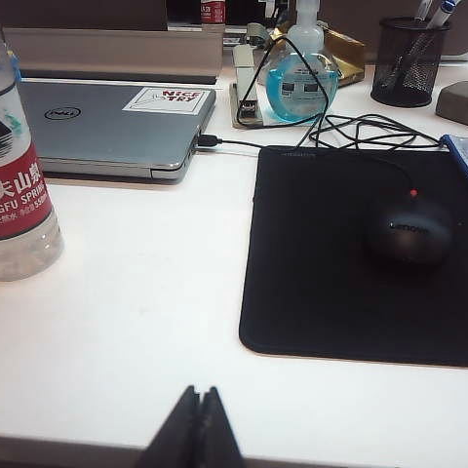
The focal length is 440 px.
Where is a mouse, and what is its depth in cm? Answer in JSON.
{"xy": [409, 229], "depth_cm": 32.0}
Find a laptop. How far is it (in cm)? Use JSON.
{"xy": [100, 131], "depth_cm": 48.1}
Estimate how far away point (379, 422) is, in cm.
22.9
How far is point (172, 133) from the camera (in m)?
0.480
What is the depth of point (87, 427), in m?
0.226
